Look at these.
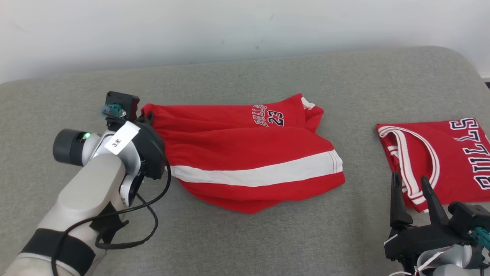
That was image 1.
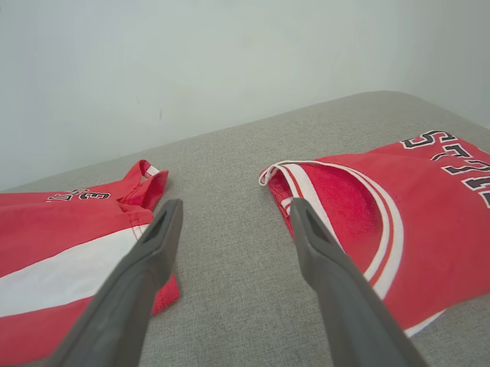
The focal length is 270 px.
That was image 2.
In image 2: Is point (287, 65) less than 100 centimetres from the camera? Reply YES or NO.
YES

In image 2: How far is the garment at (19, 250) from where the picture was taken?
Somewhere near 22 centimetres.

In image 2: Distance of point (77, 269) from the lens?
That's 21 centimetres.

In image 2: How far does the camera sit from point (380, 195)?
20 centimetres from the camera.

